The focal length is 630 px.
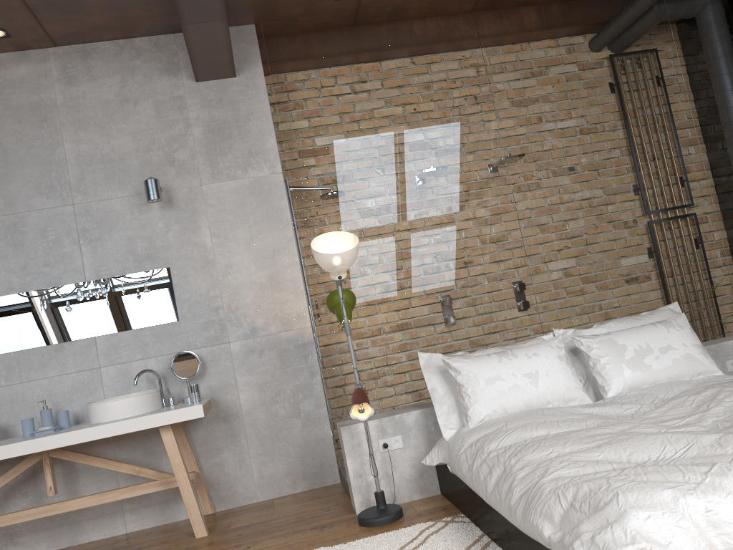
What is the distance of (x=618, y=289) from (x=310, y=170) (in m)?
2.16

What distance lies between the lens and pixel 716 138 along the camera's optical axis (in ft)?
17.8

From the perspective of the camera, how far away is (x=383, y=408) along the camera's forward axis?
3.88 meters

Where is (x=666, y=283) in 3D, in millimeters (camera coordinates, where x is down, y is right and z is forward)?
(55, 2004, 4246)

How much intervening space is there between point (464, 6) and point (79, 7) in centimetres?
249

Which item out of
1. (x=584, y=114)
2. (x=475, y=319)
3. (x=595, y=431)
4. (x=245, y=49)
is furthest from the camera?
(x=245, y=49)

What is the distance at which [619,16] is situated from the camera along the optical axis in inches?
173

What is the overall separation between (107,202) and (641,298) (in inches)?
145

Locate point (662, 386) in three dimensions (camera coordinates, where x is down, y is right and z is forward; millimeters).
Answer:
(591, 1572, 3371)

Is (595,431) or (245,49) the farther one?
(245,49)

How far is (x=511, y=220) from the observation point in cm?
413

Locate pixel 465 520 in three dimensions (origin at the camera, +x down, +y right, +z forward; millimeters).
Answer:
(1203, 485, 3107)

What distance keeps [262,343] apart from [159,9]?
2348mm

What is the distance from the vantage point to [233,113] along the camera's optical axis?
4.58 m

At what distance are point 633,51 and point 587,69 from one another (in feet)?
1.23

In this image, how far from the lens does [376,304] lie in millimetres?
3944

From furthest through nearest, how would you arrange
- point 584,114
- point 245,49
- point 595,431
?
point 245,49 → point 584,114 → point 595,431

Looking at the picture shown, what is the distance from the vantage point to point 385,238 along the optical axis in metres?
4.00

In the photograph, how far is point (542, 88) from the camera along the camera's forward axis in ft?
14.0

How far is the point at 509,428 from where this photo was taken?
121 inches

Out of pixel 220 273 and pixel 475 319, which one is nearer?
pixel 475 319

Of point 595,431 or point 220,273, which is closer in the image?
point 595,431

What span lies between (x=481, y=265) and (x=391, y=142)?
0.98m
